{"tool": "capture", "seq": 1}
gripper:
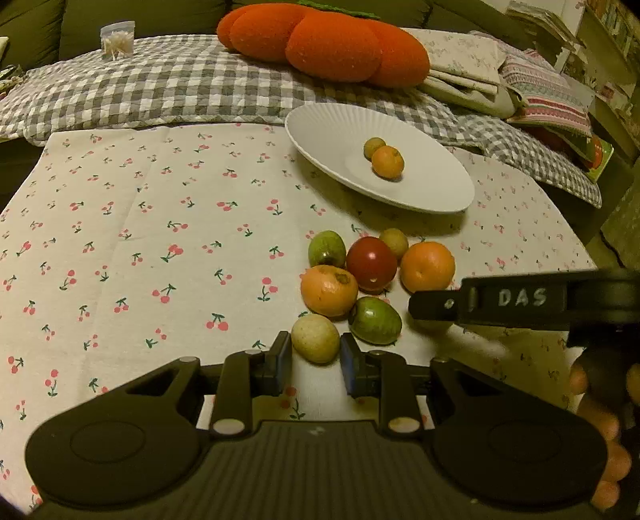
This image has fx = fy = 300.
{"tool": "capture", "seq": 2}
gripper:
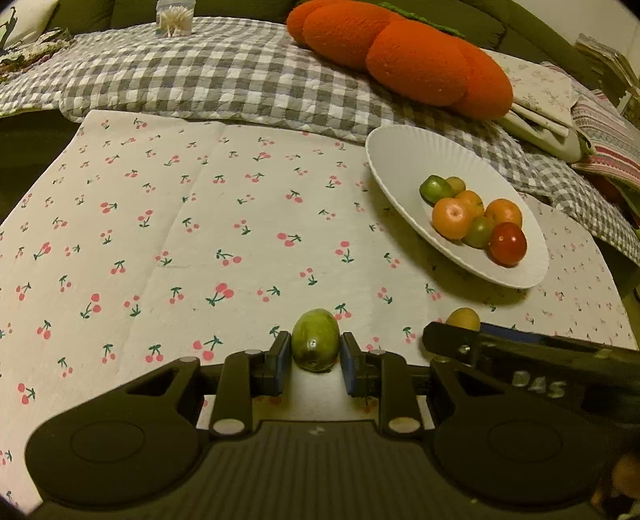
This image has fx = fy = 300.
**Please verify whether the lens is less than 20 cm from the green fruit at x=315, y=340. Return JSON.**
{"result": true}

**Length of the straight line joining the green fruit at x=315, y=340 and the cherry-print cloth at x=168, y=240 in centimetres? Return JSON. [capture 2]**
{"result_cm": 12.7}

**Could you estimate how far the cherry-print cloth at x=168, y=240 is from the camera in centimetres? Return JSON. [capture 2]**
{"result_cm": 19.3}

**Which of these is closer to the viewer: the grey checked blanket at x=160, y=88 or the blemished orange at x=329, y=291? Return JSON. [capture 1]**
{"result": "blemished orange"}

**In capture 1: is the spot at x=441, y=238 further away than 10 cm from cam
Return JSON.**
{"result": true}

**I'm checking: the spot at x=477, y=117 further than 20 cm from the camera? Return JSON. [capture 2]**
{"result": true}

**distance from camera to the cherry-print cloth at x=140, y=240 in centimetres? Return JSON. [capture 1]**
{"result_cm": 20.3}

